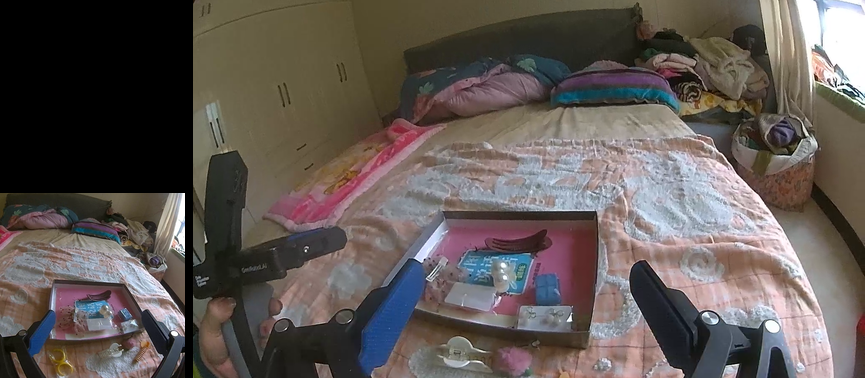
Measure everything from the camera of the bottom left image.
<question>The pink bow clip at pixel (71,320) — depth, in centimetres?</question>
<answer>roughly 26.2 centimetres</answer>
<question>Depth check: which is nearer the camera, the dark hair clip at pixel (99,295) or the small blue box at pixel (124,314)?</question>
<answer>the small blue box</answer>
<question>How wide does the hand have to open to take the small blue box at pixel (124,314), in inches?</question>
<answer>roughly 1.5 inches</answer>
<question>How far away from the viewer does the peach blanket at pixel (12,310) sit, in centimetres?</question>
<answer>roughly 24.0 centimetres</answer>
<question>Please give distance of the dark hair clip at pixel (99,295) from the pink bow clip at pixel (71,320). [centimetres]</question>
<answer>roughly 16.9 centimetres</answer>
